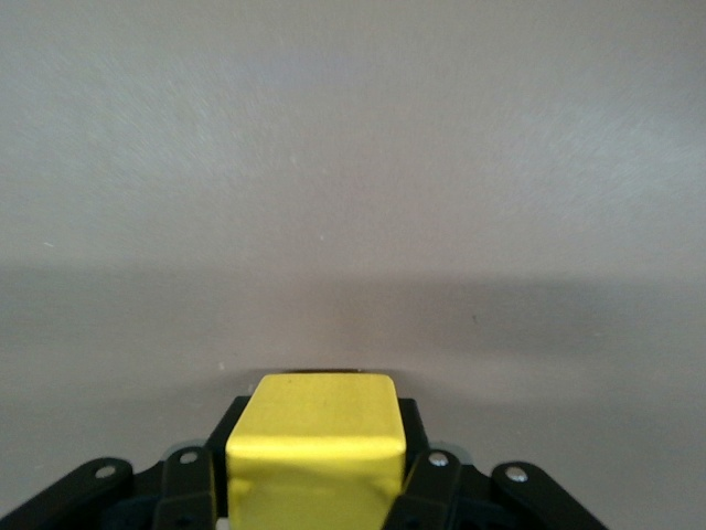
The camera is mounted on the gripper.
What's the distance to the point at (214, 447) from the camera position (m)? 0.123 meters from the camera.
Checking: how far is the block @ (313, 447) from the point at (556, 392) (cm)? approx 11.4 centimeters
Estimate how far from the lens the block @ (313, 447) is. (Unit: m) Looks like 0.118 meters.
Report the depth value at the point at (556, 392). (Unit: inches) About 7.1 inches from the camera.
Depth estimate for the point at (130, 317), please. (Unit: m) Approximately 0.171 meters.
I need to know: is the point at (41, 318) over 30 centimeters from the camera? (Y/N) N
